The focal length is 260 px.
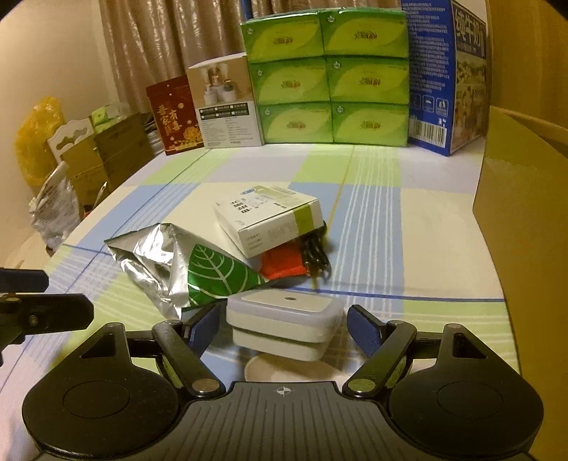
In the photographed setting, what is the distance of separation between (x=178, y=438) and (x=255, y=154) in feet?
1.42

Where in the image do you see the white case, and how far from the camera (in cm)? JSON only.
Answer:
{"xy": [284, 320], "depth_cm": 12.0}

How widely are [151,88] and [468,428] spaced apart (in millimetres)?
575

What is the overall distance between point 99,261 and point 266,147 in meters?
0.33

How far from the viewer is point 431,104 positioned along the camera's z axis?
0.32m

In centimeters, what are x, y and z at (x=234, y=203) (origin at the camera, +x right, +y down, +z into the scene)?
(-4.6, -4.0, 25.1)

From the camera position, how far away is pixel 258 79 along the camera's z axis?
372 millimetres

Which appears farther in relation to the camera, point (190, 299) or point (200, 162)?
point (200, 162)

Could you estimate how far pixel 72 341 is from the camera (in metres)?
0.18

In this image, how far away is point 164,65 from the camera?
111.4 centimetres

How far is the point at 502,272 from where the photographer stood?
0.16m

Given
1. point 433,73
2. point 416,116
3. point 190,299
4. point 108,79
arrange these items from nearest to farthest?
point 190,299 → point 433,73 → point 416,116 → point 108,79

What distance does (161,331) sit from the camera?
85 millimetres

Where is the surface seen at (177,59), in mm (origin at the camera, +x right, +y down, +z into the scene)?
(-568, -1000, 1091)

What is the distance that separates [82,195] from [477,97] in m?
1.33

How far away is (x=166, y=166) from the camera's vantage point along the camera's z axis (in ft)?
1.49

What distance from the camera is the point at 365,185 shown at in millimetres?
307

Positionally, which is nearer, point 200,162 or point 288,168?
point 288,168
